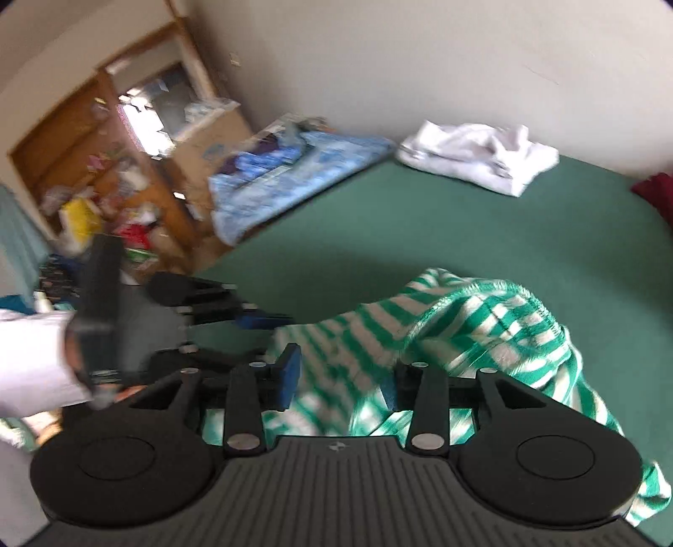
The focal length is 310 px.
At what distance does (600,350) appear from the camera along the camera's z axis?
0.183 metres

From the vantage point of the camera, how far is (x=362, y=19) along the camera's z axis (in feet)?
1.676

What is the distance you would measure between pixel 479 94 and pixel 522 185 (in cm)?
20.6

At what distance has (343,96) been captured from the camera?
0.774 metres

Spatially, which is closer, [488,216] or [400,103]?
[488,216]

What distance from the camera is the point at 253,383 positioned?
0.263 ft

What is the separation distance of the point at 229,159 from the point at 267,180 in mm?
343

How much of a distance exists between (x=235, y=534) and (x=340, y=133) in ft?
3.291

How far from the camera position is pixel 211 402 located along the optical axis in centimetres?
7.9

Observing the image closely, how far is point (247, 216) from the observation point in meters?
0.646

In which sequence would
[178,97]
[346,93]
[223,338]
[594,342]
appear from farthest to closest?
1. [178,97]
2. [346,93]
3. [223,338]
4. [594,342]

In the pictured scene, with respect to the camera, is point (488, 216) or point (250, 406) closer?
point (250, 406)

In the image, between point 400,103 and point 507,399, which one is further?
point 400,103

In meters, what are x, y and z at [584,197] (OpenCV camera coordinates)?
(0.331, -0.109, 0.319)

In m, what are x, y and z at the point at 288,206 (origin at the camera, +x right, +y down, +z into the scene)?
(-0.113, -0.153, 0.656)

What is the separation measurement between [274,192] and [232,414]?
2.211 ft

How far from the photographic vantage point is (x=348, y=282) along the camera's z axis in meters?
0.351

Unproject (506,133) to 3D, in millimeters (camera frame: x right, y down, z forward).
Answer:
(275, -240, 428)

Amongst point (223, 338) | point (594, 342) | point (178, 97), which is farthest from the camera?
point (178, 97)

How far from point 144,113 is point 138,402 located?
10.037ft

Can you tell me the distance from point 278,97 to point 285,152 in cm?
48.0

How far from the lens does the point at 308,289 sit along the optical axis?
36.5 cm

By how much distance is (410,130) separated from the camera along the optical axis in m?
0.658
